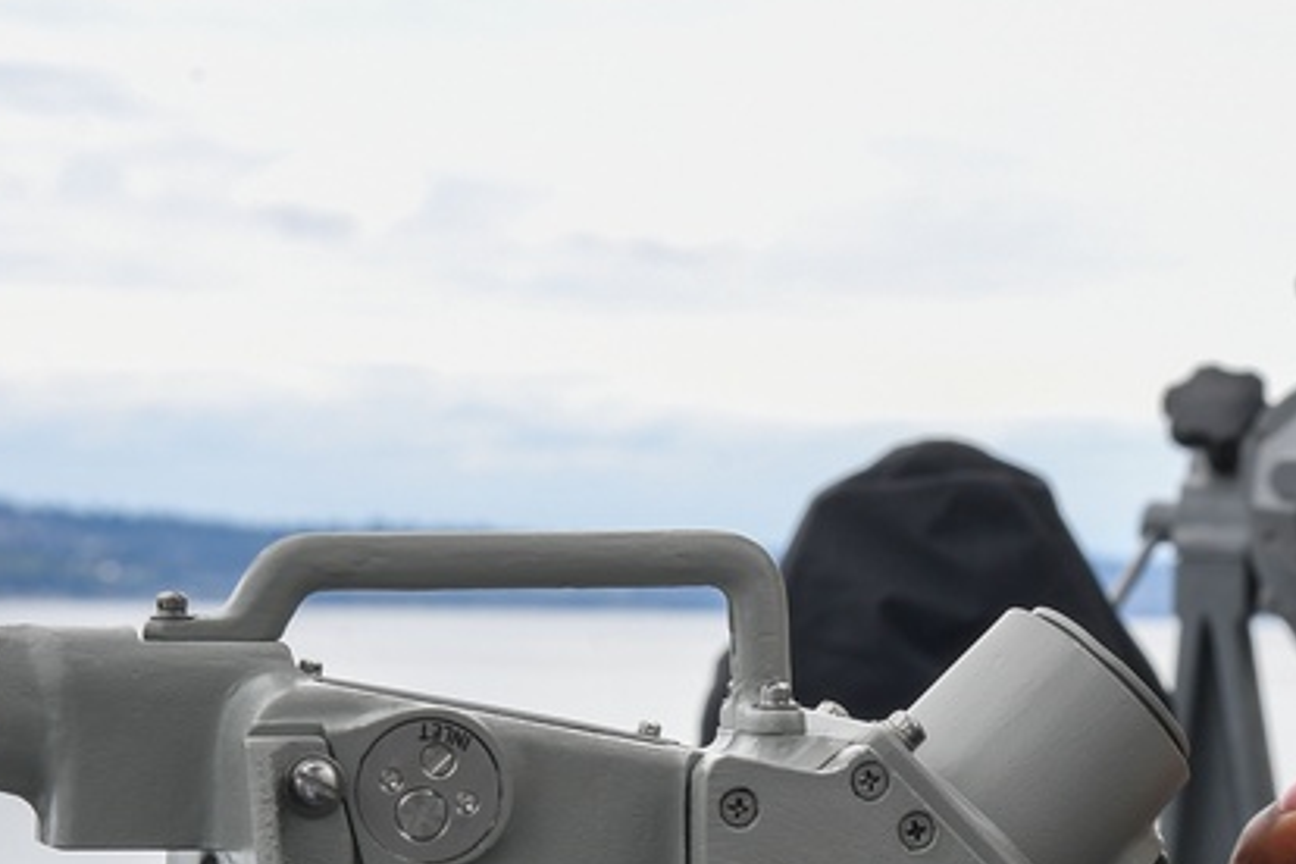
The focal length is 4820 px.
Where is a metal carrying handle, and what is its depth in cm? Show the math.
Location: (511, 574)
Opposite edges: (154, 618), (787, 586)
Apparent span = sqrt((787 - 154)^2 + (618 - 586)^2) = 634 px
True span: about 12.0 cm
Distance = focal length * true span / apparent span = 4820 * 12.0 / 634 = 91.2 cm
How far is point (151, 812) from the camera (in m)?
0.893
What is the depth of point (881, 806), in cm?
89.8
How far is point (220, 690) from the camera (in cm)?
89.3
